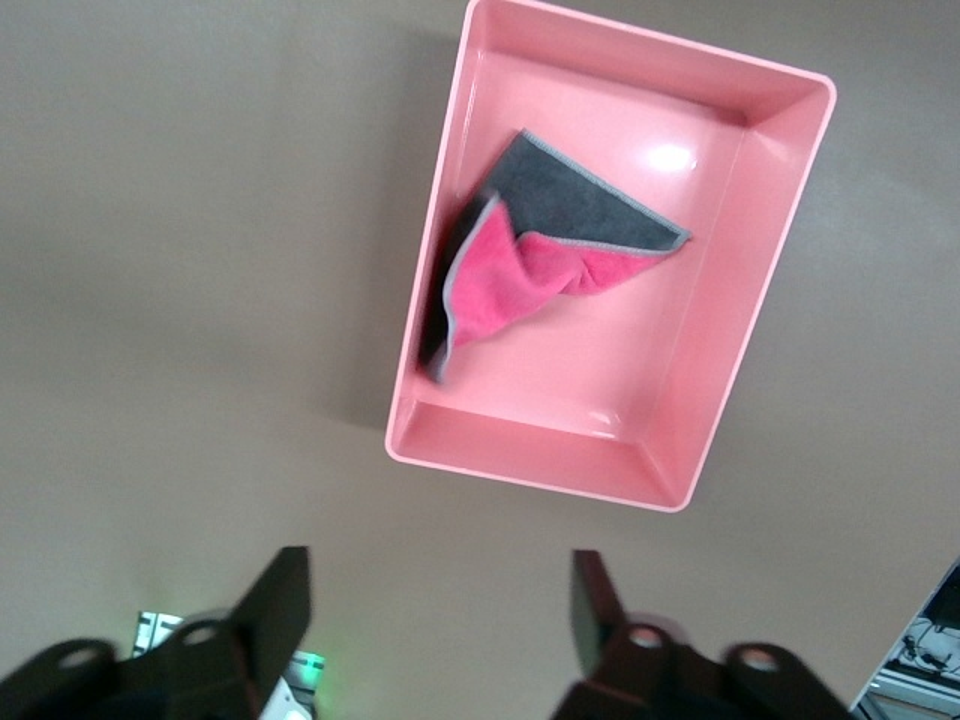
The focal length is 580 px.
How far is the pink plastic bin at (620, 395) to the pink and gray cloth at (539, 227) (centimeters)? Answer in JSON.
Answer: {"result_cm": 16.8}
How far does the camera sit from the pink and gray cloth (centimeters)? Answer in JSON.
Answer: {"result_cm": 47.9}
